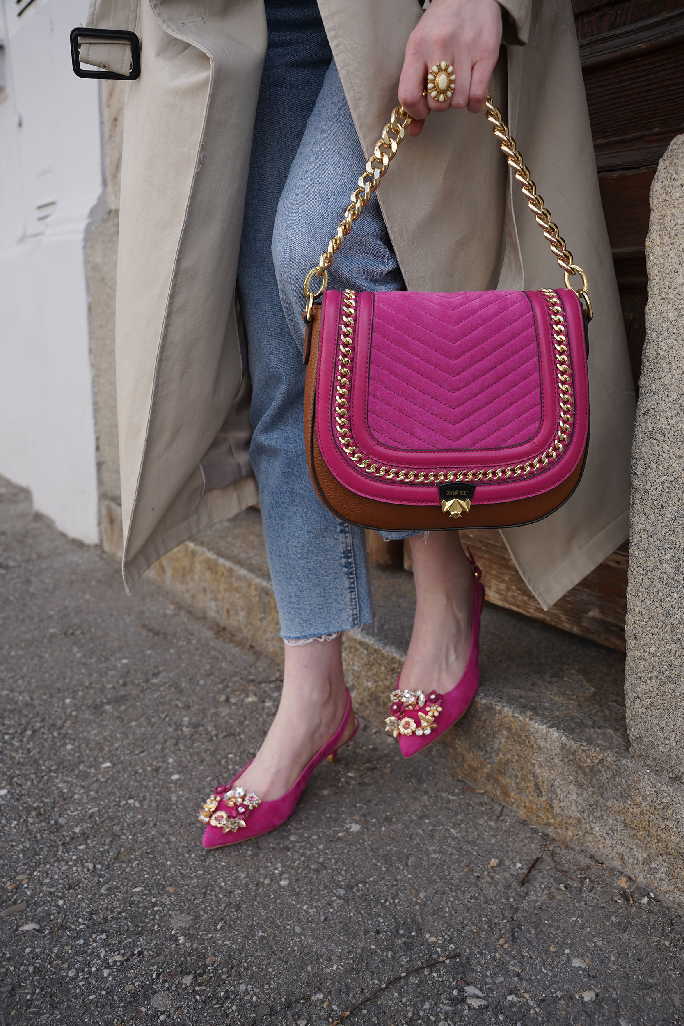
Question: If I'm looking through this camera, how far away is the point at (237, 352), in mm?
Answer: roughly 977 millimetres

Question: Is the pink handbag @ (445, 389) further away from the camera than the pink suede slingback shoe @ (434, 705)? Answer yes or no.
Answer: no

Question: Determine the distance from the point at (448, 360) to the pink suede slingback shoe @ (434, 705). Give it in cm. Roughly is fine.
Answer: roughly 35 centimetres

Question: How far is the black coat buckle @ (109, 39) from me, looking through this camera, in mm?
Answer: roughly 865 millimetres

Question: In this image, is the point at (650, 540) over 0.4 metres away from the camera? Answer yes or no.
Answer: yes

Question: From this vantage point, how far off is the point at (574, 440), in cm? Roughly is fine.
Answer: roughly 80 centimetres

